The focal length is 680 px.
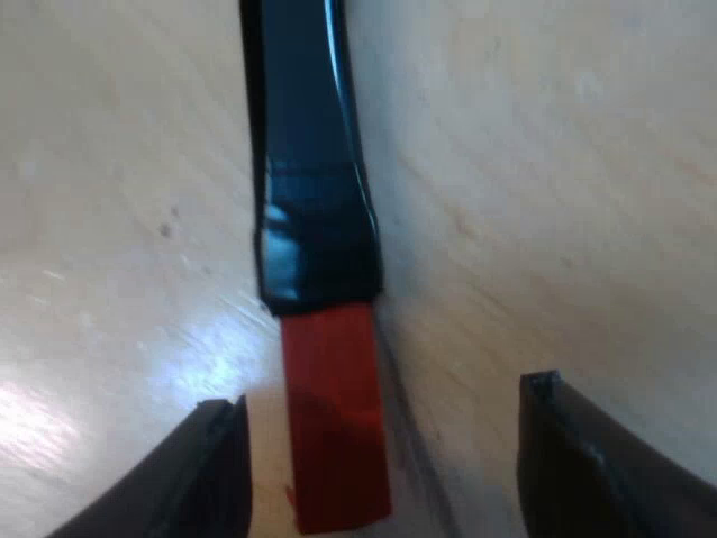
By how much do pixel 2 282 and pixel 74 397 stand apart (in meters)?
0.030

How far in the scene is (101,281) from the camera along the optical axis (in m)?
0.158

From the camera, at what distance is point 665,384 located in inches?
6.66

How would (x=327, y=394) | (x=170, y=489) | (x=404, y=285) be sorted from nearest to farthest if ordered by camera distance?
(x=170, y=489) < (x=327, y=394) < (x=404, y=285)

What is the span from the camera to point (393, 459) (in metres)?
0.160

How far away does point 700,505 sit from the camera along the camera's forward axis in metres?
0.072

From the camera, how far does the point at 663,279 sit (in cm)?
17.2

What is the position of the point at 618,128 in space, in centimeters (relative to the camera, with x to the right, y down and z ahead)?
(6.6, -3.6, 17.5)

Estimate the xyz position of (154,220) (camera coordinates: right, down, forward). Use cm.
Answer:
(-4.7, -1.1, 16.0)

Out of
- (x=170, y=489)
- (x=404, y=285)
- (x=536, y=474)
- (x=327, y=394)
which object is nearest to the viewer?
(x=170, y=489)

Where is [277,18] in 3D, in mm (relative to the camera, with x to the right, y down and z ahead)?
(-16, -48, 134)

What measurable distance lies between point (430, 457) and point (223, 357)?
2.13 inches

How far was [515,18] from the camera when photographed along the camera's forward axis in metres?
0.174

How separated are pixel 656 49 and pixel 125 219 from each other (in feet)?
0.455

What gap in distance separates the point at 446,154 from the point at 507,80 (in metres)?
0.025

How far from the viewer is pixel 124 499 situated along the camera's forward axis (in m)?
0.084

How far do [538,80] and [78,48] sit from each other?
111 mm

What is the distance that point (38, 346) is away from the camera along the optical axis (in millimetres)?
155

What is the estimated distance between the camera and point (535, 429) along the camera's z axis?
4.24 inches

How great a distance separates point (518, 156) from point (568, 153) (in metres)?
0.013

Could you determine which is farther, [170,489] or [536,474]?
[536,474]

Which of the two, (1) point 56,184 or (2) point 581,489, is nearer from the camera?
(2) point 581,489

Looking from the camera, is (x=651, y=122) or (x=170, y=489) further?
(x=651, y=122)
